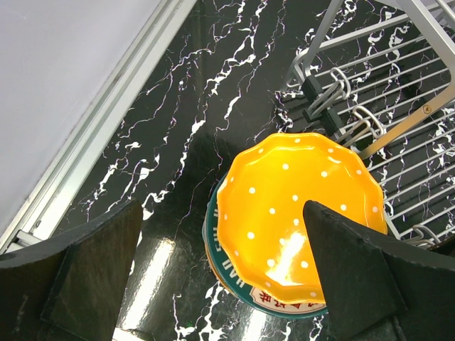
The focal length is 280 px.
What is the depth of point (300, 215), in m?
0.33
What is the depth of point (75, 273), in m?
0.08
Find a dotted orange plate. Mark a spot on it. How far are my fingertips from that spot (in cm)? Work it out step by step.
Where the fingertips would meet: at (224, 209), depth ≈ 14.9 cm
Dotted orange plate: at (291, 170), depth ≈ 33.9 cm
Forward = object depth − fingertip depth = 33.9 − 14.9 = 19.0 cm
Right of the fingertips ≈ 7.9 cm
Down from the fingertips ≈ -2.3 cm
Total distance = √(forward² + right² + down²) = √(19.0² + 7.9² + (-2.3)²) = 20.7 cm
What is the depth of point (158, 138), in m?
0.43
